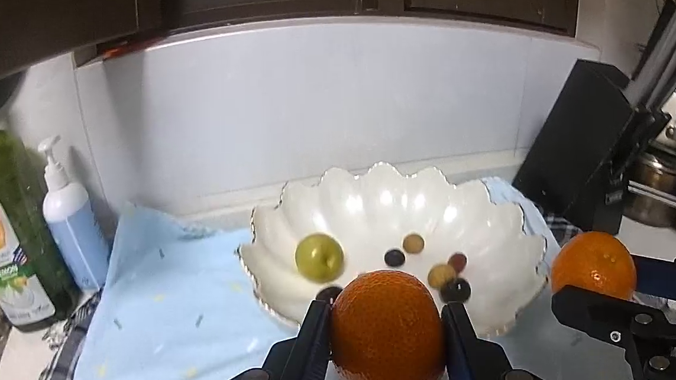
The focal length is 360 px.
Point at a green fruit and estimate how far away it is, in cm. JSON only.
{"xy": [320, 257], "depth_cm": 33.6}
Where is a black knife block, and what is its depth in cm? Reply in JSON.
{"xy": [586, 154], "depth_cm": 39.9}
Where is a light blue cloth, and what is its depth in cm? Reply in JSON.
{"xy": [172, 325], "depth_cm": 29.9}
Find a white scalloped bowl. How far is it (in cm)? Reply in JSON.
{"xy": [485, 225], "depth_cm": 39.4}
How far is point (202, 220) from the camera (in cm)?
39.7
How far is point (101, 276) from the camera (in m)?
0.316
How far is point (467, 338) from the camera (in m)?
0.093
